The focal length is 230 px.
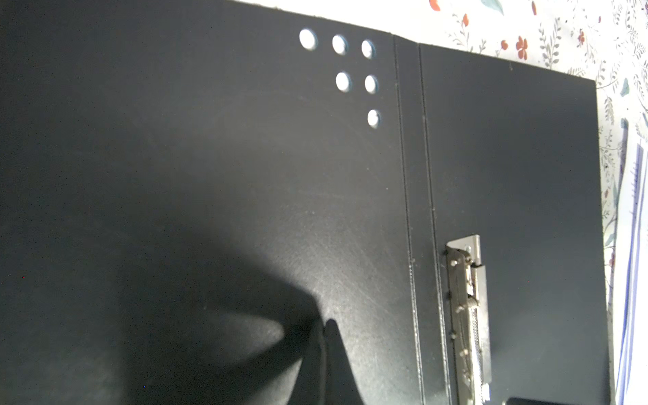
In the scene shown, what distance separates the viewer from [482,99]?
14.3 cm

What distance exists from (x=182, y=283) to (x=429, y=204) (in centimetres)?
11.5

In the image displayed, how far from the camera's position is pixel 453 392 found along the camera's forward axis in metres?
0.128

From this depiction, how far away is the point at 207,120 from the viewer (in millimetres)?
79

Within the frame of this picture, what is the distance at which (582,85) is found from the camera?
0.202 metres

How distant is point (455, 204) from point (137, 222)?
144mm

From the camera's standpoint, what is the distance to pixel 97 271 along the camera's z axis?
0.066 meters

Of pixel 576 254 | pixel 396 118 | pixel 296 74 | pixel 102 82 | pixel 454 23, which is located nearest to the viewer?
pixel 102 82

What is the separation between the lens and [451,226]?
0.420ft

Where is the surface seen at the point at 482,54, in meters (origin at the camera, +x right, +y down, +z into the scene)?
(0.100, -0.087, 0.145)

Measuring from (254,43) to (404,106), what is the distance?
0.244 feet

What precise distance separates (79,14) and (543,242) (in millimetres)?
261

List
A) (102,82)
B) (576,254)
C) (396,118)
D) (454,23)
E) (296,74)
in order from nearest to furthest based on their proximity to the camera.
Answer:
1. (102,82)
2. (296,74)
3. (396,118)
4. (454,23)
5. (576,254)

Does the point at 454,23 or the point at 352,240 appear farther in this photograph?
the point at 454,23

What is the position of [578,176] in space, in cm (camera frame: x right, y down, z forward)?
(21.5, -2.0, 19.4)

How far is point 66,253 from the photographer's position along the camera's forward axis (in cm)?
6.4

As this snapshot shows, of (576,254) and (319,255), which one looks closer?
(319,255)

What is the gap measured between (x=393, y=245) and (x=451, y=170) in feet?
0.179

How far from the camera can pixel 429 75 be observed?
0.411 ft

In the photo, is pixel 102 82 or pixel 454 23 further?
pixel 454 23

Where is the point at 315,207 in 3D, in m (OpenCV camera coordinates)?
(-0.003, 0.002, 0.095)

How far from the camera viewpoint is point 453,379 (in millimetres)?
129

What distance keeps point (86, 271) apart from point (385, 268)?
0.107 m
